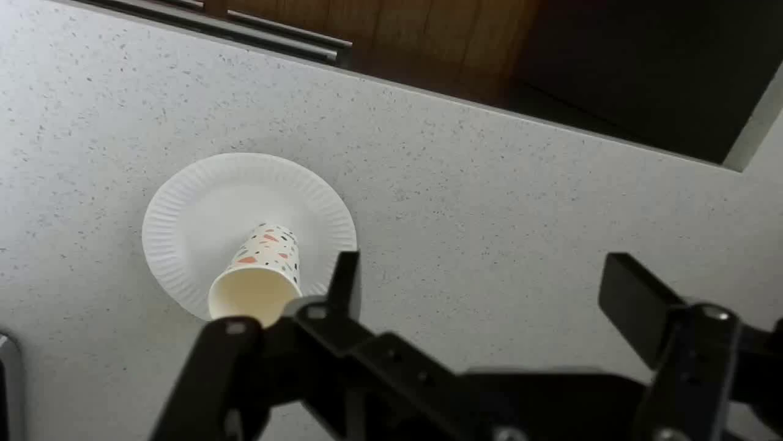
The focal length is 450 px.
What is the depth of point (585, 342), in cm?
61.6
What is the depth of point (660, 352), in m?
0.127
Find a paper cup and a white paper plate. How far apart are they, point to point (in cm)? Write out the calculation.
Paper cup: at (254, 288), depth ≈ 41.2 cm
White paper plate: at (237, 190), depth ≈ 47.5 cm
Gap in the image plane ≈ 10.2 cm
Depth gap = 47.5 - 41.2 = 6.3 cm
Total distance = sqrt(gap in the image plane^2 + depth gap^2) = sqrt(10.2^2 + 6.3^2) = 12.0 cm
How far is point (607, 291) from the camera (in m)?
0.157
